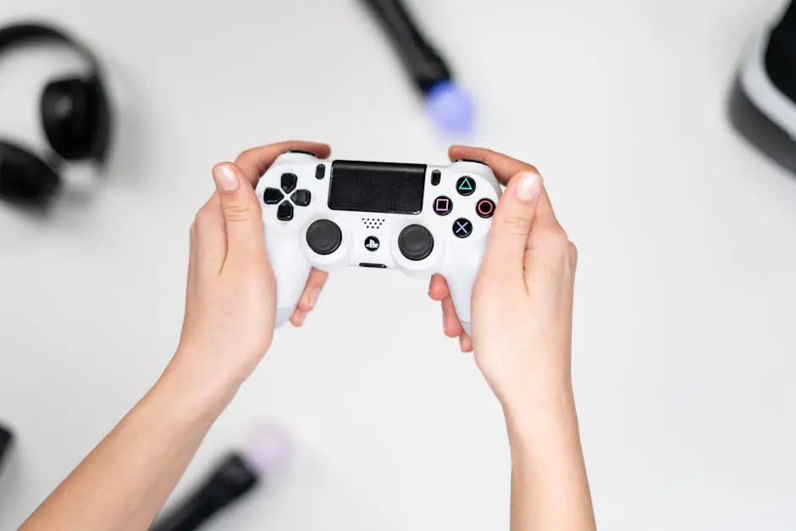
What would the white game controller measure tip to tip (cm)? 15.8
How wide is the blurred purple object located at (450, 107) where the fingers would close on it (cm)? 5.1
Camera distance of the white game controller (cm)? 80.3
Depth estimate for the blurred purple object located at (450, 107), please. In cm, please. 101.5
